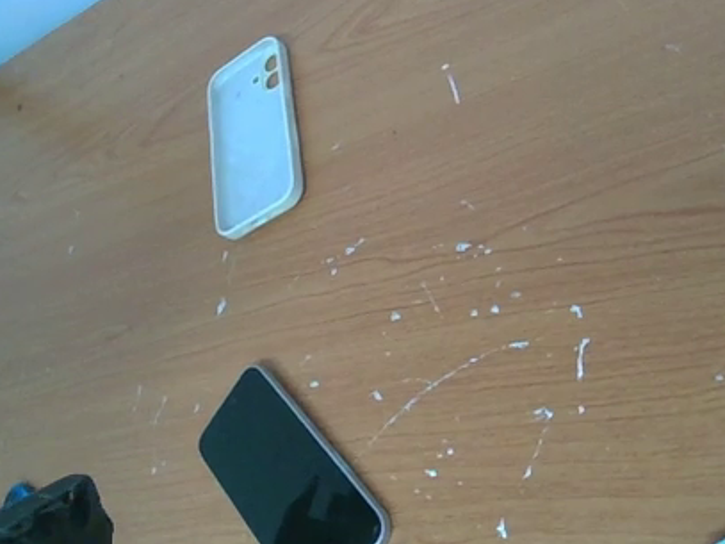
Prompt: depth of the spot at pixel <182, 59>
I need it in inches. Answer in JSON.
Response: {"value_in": 24.7}

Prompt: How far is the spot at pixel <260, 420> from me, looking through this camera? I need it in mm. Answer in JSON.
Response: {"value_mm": 437}

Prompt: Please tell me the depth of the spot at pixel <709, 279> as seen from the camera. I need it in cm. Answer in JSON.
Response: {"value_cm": 30.1}

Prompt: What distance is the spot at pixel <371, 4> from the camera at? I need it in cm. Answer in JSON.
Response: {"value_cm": 49.8}

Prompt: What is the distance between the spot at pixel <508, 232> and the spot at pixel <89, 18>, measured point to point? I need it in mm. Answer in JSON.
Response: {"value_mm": 585}

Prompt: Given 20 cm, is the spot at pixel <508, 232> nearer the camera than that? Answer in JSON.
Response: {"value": false}

